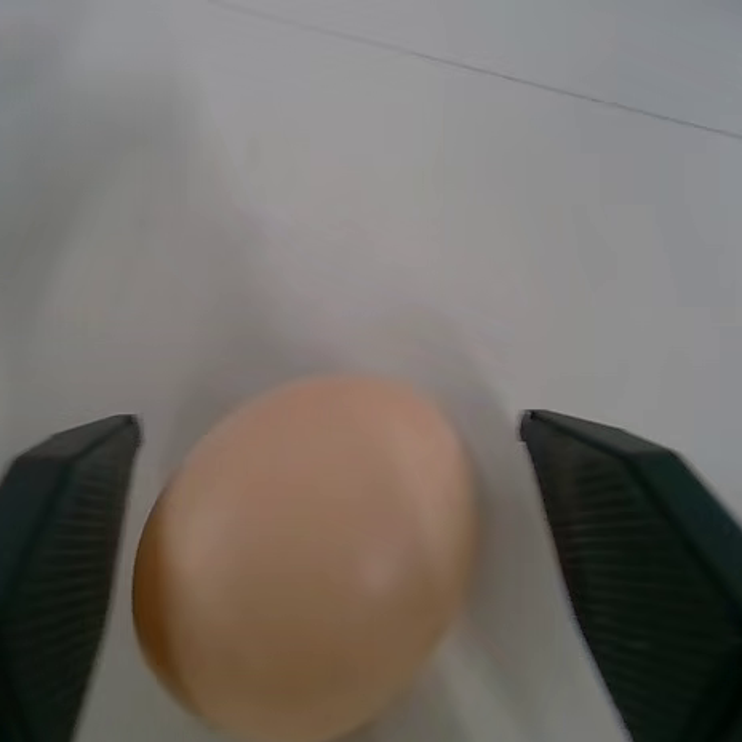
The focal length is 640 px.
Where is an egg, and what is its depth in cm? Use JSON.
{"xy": [307, 550], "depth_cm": 7.5}
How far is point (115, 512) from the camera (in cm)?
8.5
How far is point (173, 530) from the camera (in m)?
0.078
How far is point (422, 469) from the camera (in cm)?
8.1
